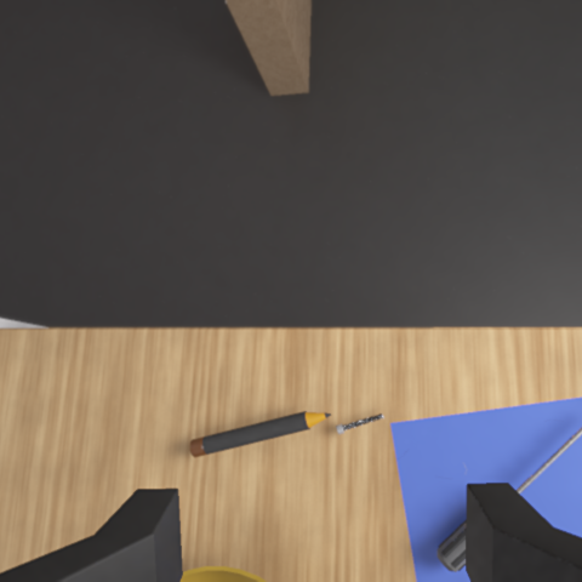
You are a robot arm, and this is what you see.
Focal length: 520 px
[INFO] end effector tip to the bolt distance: 302 mm
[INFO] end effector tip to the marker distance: 311 mm
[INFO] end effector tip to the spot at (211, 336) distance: 351 mm
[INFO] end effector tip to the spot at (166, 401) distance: 361 mm
